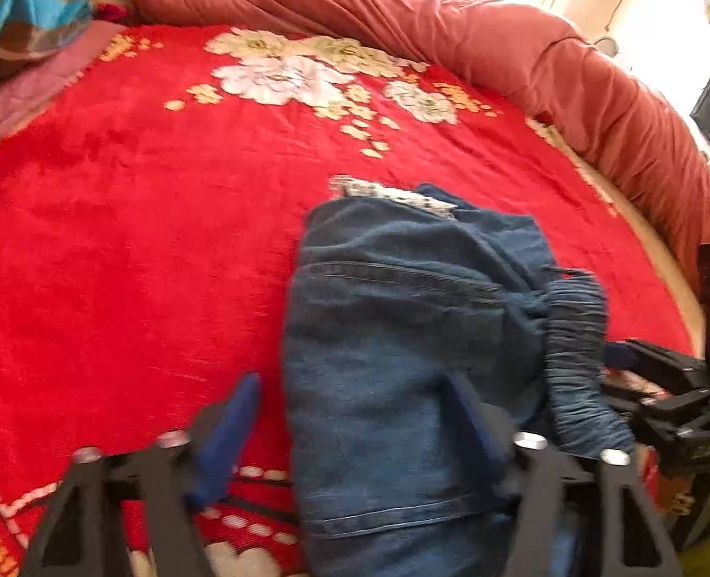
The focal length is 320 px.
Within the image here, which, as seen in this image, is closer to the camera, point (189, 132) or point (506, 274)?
point (506, 274)

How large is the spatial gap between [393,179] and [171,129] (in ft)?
0.584

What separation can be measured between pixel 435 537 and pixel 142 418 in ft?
0.363

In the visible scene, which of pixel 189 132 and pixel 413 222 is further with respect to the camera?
pixel 189 132

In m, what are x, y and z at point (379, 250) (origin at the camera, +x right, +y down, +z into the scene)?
(0.010, -0.015, 0.123)

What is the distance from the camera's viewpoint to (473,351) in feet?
0.373

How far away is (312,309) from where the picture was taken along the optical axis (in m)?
0.115

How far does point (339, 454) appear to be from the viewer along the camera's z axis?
8.9 centimetres

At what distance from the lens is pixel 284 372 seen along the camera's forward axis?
0.109m

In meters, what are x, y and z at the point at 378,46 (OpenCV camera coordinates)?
(0.044, -0.426, 0.445)

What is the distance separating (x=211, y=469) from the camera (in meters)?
0.067

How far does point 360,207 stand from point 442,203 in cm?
5.7

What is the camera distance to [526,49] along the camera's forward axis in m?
0.446

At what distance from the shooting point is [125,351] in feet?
0.348

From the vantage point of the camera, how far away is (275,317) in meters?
0.135

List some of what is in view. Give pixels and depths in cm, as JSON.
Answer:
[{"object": "flat back pocket", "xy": [382, 434], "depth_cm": 9.5}, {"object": "red plush blanket", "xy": [116, 226], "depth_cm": 13.9}, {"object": "long puffy salmon-red quilt", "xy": [506, 44], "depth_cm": 43.5}]

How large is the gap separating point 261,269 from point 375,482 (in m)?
0.106

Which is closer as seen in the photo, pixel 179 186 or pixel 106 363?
pixel 106 363
